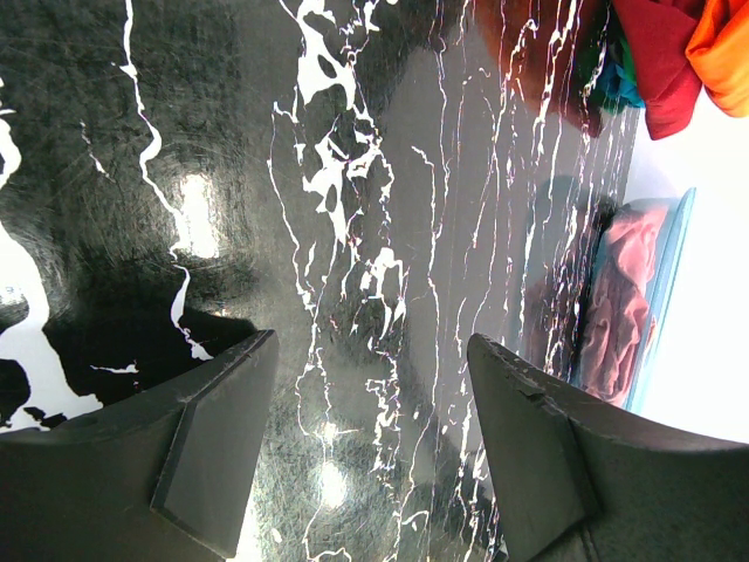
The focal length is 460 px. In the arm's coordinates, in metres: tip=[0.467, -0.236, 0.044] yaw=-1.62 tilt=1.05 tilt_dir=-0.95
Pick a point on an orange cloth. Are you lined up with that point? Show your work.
Orange cloth: pixel (719, 43)
Where the gripper would land if lowered straight down: (304, 323)
Error right in the image ≈ 0.363 m
Error up in the image ≈ 0.142 m
Image right, in the arm's axes = (cos(yaw), sin(yaw)) = (cos(-1.62), sin(-1.62)) = (-0.049, -0.999)
Image up, in the arm's axes = (-sin(yaw), cos(yaw)) = (0.999, -0.049)
Move = error right × image right + error up × image up = 0.363 × (-0.049, -0.999) + 0.142 × (0.999, -0.049) = (0.124, -0.370) m
Target = tip + move = (0.467, -0.236) + (0.124, -0.370) = (0.591, -0.606) m
Distance to move = √(0.124² + (-0.370)²) = 0.390 m
Lined up (within 0.02 m)? 0.390 ≥ 0.02, so no
